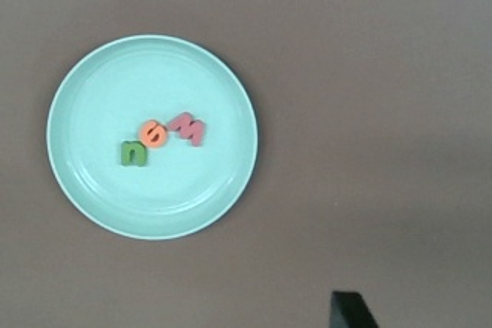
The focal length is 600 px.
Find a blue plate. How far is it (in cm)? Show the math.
Location: (140, 78)
Edges: (48, 137), (256, 137)
Span in the image = 256 − 48 = 208 px
Real span ≈ 19.8 cm
Distance from the camera = focal length × real span ÷ span in the image = 600 × 19.8 ÷ 208 = 57.1 cm
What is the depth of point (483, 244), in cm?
59.1
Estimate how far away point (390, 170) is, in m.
0.582
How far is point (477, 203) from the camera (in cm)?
58.4
